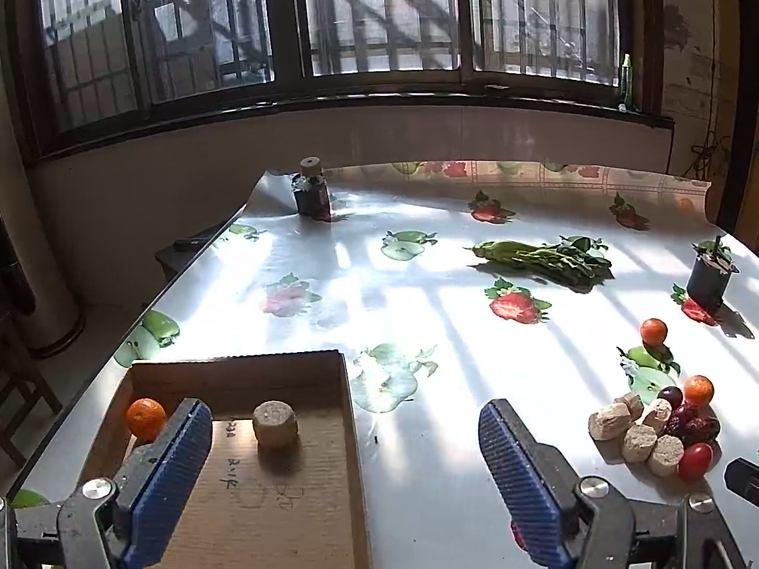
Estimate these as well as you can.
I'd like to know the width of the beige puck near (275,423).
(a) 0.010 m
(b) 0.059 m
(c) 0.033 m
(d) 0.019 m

(c)

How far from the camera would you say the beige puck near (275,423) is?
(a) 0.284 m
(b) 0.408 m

(a)

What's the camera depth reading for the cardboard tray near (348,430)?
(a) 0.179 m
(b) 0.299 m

(b)

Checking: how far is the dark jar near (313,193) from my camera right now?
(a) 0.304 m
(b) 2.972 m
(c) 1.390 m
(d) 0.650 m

(d)

